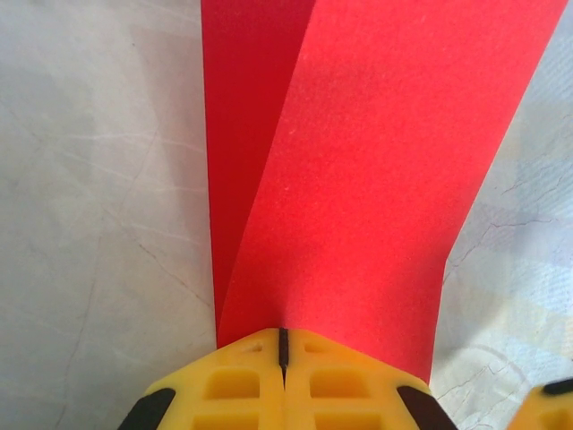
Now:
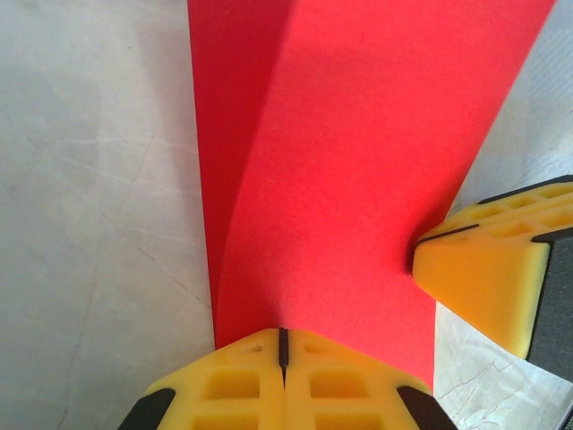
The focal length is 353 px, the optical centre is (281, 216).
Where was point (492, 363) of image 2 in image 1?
[488, 365]
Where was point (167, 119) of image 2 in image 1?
[170, 116]
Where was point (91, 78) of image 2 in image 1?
[96, 74]
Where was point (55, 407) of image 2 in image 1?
[53, 405]
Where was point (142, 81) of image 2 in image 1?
[146, 78]
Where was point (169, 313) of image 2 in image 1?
[169, 311]
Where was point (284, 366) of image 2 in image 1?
on the gripper
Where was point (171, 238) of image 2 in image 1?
[172, 236]
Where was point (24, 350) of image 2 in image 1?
[23, 347]
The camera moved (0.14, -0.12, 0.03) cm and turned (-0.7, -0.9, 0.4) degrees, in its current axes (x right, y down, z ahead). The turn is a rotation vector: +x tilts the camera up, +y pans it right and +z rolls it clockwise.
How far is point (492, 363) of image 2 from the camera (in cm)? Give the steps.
In image 1: (488, 365)
Lens distortion: small
Without the rotation = (488, 365) rotated by (0.7, 0.9, -0.4) degrees = (495, 360)
Disparity in x = 495 - 492 = 3 px, too small to triangulate
Depth ≈ 19.5 cm
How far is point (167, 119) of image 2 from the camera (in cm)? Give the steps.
In image 1: (170, 116)
Lens distortion: small
Without the rotation = (170, 116) rotated by (0.7, 0.9, -0.4) degrees = (175, 113)
Disparity in x = 175 - 167 = 8 px, too small to triangulate
Depth ≈ 6.8 cm
